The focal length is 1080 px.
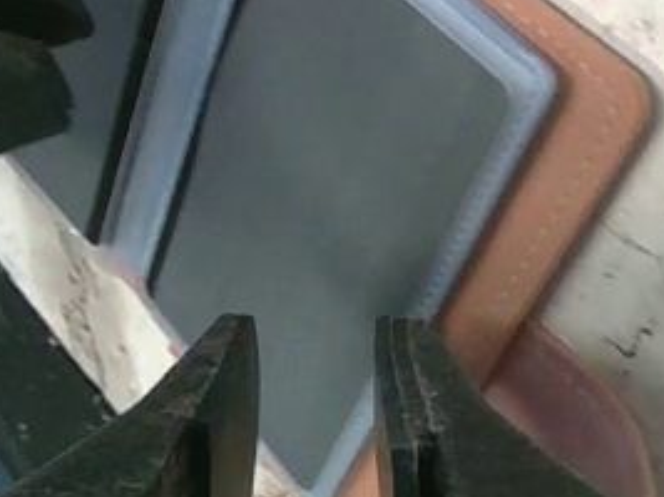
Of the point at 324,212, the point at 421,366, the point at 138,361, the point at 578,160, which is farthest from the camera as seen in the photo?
the point at 138,361

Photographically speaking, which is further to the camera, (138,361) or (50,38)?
(138,361)

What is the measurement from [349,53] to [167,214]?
0.194ft

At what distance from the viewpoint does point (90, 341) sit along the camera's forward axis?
247 mm

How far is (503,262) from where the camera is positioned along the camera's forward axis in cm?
15.2

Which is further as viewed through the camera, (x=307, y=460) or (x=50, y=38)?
(x=307, y=460)

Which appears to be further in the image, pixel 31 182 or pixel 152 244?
pixel 31 182

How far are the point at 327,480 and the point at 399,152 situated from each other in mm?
67

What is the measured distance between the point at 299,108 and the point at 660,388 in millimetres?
70

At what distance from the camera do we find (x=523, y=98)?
14.1 centimetres

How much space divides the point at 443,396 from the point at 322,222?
7.0cm

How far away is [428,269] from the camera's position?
162 mm

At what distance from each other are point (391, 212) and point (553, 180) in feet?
0.096

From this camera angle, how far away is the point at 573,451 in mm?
153

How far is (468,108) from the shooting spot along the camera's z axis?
14.8 centimetres

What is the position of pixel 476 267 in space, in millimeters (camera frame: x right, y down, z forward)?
(21, 3, 156)

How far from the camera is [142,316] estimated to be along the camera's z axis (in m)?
0.228

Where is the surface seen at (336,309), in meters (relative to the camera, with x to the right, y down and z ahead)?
(0.001, 0.010, 0.179)

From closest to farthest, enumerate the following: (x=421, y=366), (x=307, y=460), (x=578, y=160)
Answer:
(x=421, y=366) → (x=578, y=160) → (x=307, y=460)

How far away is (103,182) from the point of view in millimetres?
218

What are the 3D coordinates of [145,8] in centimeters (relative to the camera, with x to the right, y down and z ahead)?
(-3.3, -4.3, 19.4)

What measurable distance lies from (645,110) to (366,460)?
8.2 cm

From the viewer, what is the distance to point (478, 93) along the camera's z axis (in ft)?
0.479
